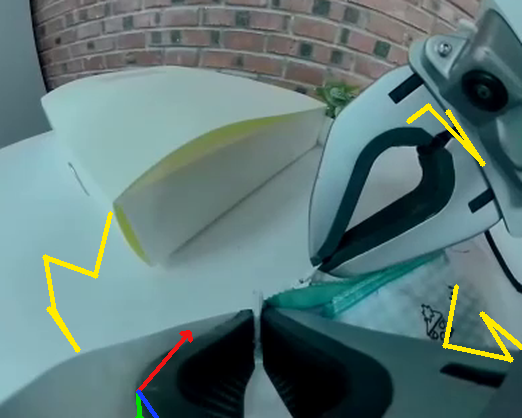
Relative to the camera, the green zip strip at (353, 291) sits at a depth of 123 millimetres.
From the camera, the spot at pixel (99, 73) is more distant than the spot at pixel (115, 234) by 403 millimetres.
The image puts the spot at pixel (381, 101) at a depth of 80 millimetres.
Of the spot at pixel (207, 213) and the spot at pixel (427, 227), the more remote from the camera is the spot at pixel (207, 213).
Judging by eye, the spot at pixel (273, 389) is 98 millimetres from the camera.
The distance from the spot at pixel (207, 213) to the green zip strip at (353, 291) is 113 millimetres.
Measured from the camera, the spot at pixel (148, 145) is 94 millimetres away.
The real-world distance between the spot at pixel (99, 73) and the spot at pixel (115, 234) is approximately 806 millimetres.
